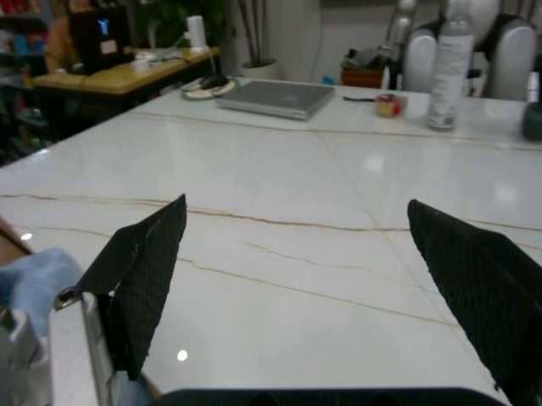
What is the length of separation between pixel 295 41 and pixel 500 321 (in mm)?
2763

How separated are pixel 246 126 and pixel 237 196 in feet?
0.856

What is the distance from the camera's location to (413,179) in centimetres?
45.6

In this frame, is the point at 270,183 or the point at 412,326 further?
the point at 270,183

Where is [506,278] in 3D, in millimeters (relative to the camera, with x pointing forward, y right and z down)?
(74, 66, 16)

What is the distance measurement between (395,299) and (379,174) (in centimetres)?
22.2

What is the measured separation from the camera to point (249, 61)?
2939 millimetres

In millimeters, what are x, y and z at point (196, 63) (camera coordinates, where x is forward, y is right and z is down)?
(1724, -446, -667)

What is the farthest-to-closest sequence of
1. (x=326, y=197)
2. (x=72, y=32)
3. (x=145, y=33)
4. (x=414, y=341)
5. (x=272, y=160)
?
(x=145, y=33)
(x=72, y=32)
(x=272, y=160)
(x=326, y=197)
(x=414, y=341)

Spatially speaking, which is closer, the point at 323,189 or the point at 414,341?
the point at 414,341

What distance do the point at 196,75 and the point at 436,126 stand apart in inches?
59.59

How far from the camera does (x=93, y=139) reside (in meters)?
0.772

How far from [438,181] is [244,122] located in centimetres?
46.8

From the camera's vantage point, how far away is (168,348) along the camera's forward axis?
294 mm

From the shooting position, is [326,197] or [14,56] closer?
[326,197]

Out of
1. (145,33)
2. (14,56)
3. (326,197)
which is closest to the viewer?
(326,197)

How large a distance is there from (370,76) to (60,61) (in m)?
2.200

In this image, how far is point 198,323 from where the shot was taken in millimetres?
311

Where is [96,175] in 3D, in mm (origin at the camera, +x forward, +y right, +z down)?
(614, -386, -47)

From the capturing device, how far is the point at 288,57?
2.660 metres

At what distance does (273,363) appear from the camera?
0.268 m

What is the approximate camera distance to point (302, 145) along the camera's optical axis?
59.3 cm

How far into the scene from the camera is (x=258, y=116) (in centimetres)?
74.5
